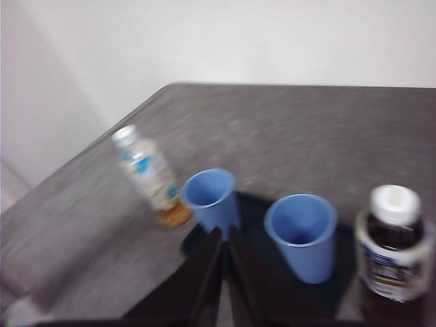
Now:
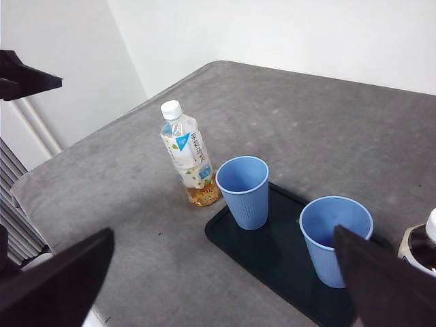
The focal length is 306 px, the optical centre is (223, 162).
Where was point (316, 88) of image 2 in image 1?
[269, 95]
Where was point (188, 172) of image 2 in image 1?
[155, 194]
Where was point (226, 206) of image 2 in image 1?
[199, 221]
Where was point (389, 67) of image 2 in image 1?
[331, 67]
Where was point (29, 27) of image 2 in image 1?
out of view
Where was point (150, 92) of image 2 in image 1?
[111, 122]
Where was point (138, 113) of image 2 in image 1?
[100, 144]
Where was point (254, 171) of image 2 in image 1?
[218, 183]
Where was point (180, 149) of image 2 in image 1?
[143, 173]
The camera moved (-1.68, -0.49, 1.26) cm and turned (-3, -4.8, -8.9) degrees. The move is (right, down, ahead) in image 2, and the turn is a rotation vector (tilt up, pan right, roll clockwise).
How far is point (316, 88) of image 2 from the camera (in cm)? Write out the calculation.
Match in image 1: (269, 95)
Lens distortion: small
With the camera's turn undone = (269, 95) rotated by (3, 4.8, 8.9) degrees = (308, 87)
Parallax in x = 308 - 316 = -8 px, too small to triangulate
Depth by eye ≈ 80.6 cm
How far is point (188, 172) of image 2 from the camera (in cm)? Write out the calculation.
Match in image 1: (155, 194)
Lens distortion: small
With the camera's turn undone = (155, 194) rotated by (3, 4.8, 8.9) degrees = (179, 169)
Parallax in x = 179 - 188 = -9 px, too small to triangulate
Depth by eye ≈ 51.2 cm
